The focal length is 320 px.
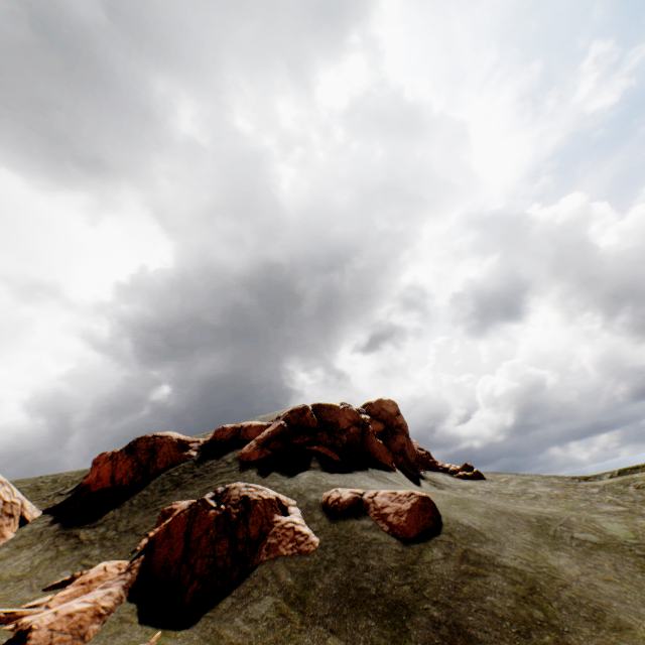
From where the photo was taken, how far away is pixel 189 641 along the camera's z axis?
930cm

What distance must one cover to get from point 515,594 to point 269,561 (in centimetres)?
815

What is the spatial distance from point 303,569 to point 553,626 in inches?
291

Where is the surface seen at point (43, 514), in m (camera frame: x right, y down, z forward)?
(-17.50, 12.06, 20.25)

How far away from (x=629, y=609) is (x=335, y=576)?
28.1ft

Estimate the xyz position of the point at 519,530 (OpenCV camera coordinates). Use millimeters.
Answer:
(8338, 8808, 13648)

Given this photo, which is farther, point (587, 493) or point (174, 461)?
point (587, 493)

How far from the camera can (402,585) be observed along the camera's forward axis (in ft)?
33.2

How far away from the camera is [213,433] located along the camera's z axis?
1077 inches

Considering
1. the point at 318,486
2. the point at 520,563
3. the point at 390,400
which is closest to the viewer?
the point at 520,563

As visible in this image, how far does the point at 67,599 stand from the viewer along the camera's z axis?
11.6m

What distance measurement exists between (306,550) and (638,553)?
13.1m

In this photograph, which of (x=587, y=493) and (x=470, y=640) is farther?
(x=587, y=493)

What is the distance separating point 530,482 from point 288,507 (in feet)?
85.9

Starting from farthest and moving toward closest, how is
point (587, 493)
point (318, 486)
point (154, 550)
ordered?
point (587, 493) > point (318, 486) > point (154, 550)

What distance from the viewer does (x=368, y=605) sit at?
31.7 feet

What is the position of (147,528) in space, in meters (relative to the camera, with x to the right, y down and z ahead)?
(-8.92, 10.51, 16.45)

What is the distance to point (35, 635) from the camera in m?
8.90

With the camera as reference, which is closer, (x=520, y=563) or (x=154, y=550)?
(x=520, y=563)

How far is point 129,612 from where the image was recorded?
1070 cm

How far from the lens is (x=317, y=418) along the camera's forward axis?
25.6 m

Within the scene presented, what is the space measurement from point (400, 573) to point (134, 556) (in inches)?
454

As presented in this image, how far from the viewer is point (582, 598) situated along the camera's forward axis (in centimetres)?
947
